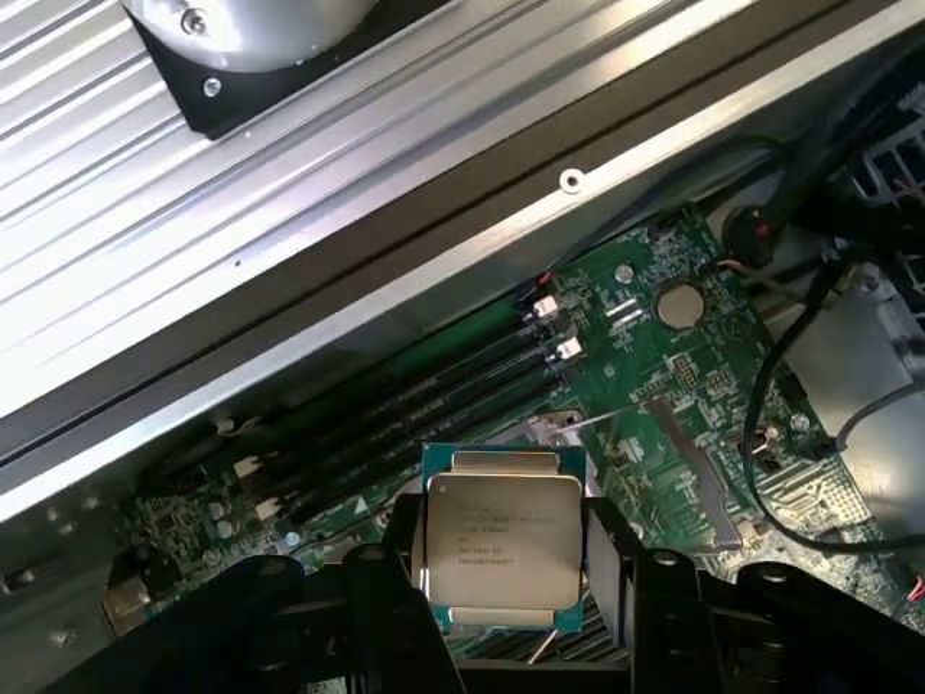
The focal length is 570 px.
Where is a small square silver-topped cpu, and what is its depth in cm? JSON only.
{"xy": [502, 528], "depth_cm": 13.8}
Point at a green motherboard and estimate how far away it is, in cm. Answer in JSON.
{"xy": [627, 362], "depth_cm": 25.9}
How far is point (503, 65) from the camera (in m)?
0.30
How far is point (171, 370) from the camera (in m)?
0.11
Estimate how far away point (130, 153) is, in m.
0.30
